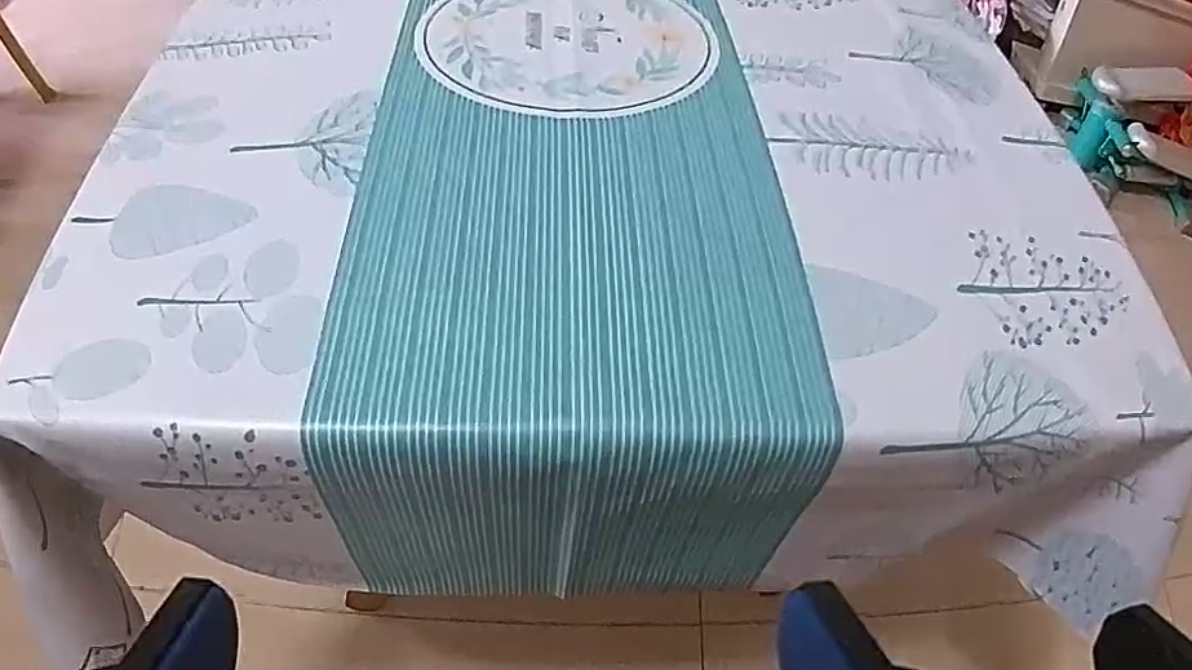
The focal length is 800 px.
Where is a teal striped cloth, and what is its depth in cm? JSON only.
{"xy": [574, 372], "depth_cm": 33.6}
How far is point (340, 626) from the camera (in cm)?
90.6
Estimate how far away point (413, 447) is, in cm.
32.1
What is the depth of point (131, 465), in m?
0.338
